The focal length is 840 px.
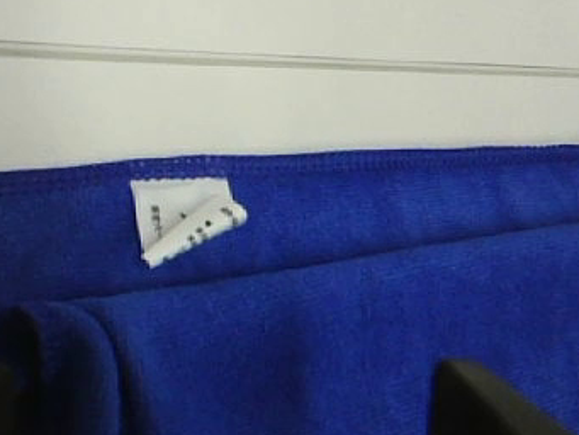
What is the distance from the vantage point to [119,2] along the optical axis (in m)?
0.217

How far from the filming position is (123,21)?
0.215 metres

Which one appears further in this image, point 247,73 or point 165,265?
point 247,73

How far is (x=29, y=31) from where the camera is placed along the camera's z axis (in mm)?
201

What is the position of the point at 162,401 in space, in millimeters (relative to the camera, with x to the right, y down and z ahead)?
(-28, 40, 181)

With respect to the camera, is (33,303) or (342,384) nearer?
(33,303)

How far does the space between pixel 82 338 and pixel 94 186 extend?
3.8cm

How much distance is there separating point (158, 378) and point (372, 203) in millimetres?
79

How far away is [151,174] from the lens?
0.657 feet

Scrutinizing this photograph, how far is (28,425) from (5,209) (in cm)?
4.7

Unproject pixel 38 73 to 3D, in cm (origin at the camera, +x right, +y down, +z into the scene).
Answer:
(-6.1, -3.5, 19.9)

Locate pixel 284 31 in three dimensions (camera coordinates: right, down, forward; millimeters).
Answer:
(-2, -53, 239)

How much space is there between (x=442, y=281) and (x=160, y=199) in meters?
0.080

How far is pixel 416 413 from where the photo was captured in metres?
0.211

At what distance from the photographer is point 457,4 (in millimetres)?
277

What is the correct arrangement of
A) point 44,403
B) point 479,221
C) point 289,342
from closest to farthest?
point 44,403
point 289,342
point 479,221

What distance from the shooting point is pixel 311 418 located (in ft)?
0.647

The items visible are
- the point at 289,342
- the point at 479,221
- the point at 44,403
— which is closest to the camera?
the point at 44,403

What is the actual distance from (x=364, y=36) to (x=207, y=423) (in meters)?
0.127

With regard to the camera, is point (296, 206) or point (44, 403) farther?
point (296, 206)

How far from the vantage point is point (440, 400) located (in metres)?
0.116

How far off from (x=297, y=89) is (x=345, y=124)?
0.017m

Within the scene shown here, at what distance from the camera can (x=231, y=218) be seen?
206 millimetres
